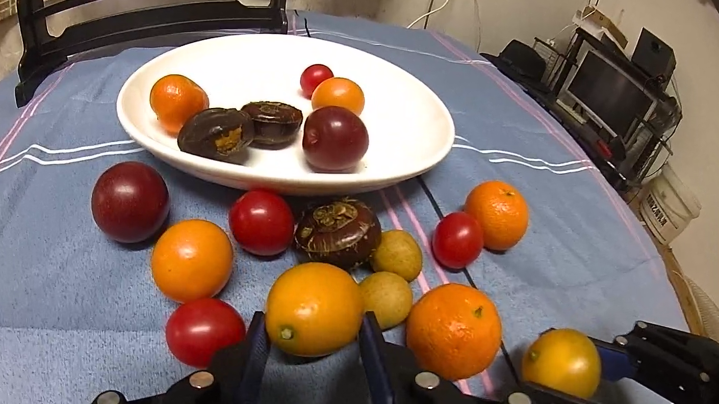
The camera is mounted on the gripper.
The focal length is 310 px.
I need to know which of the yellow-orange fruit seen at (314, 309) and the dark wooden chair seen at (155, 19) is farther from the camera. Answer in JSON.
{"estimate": "dark wooden chair"}
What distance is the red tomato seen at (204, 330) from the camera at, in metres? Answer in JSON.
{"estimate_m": 0.102}
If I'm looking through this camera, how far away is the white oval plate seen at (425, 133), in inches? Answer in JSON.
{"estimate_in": 8.8}
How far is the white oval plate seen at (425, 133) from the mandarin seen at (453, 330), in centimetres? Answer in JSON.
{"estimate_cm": 16.9}
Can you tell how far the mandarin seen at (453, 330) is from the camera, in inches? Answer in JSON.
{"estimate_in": 4.3}
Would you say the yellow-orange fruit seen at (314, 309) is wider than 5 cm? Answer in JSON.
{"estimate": false}
